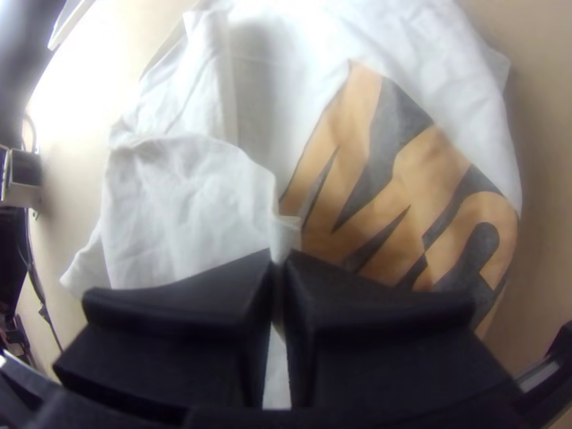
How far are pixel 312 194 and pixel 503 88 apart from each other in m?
0.134

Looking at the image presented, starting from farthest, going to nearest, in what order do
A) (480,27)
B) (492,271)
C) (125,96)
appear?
(125,96) > (480,27) > (492,271)

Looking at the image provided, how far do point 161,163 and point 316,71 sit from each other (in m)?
0.101

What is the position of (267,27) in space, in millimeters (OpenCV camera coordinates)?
(-12, -123, 150)

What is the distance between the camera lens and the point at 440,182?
0.284ft

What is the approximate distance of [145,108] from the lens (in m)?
0.177

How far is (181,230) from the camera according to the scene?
0.442 ft

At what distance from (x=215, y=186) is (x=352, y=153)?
2.55 inches

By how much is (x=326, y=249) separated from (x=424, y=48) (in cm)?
10.0

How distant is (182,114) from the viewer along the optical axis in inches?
5.93

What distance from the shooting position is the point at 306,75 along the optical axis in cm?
13.5

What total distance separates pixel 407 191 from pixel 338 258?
0.042 m

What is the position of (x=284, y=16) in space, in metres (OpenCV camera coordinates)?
(0.000, -0.126, 0.141)

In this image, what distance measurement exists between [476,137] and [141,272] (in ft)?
0.619

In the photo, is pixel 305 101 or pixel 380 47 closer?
pixel 380 47

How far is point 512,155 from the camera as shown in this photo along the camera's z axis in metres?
0.080

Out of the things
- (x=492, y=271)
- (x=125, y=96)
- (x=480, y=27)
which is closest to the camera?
(x=492, y=271)

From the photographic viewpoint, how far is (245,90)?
0.494 ft

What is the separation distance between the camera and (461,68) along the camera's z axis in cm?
8.5

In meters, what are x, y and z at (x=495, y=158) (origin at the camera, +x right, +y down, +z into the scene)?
(0.082, -0.019, 0.081)

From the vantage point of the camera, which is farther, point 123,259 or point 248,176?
point 123,259

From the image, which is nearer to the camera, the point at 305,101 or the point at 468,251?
the point at 468,251

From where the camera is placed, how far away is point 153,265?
15.1 cm
